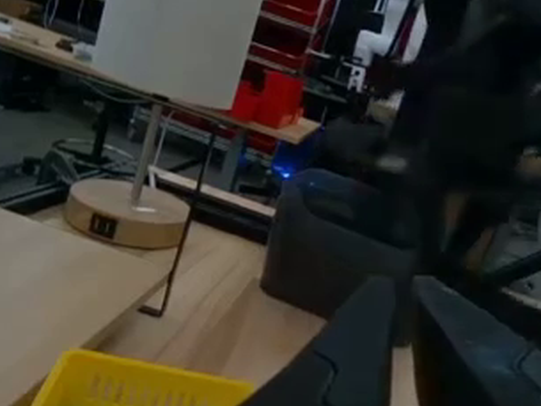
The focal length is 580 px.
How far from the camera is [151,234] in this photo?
68.6 centimetres

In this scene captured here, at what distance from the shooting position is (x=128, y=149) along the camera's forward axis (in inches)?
146.99

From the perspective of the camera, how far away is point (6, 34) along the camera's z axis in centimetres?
251.7

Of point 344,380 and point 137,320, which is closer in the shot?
point 344,380

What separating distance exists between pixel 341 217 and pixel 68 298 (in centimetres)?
31.7

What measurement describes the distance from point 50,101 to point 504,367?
4495mm

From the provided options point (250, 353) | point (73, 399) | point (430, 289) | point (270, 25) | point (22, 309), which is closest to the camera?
point (430, 289)

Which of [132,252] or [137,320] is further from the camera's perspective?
[132,252]

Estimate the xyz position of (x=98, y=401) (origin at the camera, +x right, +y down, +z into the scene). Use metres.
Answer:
(-0.095, 0.112, 0.338)

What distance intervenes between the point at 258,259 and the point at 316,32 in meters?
3.23

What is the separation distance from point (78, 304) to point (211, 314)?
0.17 metres

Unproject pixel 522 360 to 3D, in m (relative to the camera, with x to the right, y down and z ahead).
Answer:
(0.031, 0.020, 0.067)

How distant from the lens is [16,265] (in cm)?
45.9

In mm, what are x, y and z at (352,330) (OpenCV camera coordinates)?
(11, 18, 79)

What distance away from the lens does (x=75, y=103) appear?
14.956 ft

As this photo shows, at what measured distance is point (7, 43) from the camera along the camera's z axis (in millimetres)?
2390

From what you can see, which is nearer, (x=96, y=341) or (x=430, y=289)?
(x=430, y=289)

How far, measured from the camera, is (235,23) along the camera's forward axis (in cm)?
63.8

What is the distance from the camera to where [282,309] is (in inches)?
24.49

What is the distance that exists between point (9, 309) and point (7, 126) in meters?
3.58

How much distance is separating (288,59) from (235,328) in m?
3.28

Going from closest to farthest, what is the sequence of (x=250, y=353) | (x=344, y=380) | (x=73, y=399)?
1. (x=344, y=380)
2. (x=73, y=399)
3. (x=250, y=353)

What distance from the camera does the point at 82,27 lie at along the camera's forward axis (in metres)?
3.81
